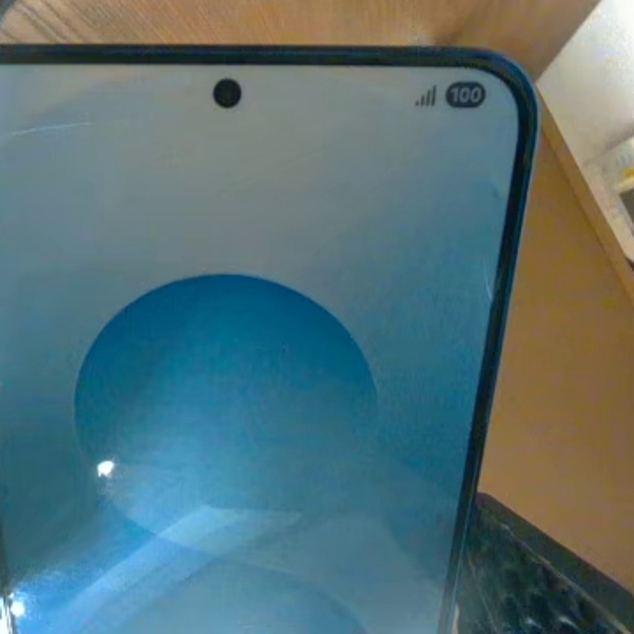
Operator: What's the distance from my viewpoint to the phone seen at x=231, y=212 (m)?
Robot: 0.073
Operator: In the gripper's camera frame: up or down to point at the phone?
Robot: up
